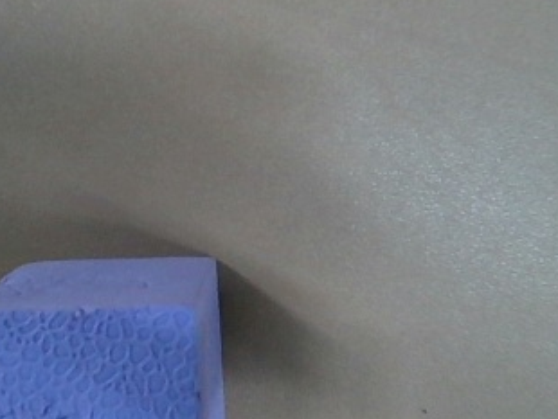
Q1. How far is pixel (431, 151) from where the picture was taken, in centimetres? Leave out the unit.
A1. 20.4

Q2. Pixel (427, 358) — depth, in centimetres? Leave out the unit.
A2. 21.3

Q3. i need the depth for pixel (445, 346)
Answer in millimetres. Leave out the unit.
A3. 212

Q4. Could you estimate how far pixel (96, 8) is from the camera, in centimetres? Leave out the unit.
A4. 19.6

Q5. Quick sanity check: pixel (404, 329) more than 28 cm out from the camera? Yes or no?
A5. No

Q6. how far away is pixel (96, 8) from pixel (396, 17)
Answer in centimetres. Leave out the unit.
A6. 8.5

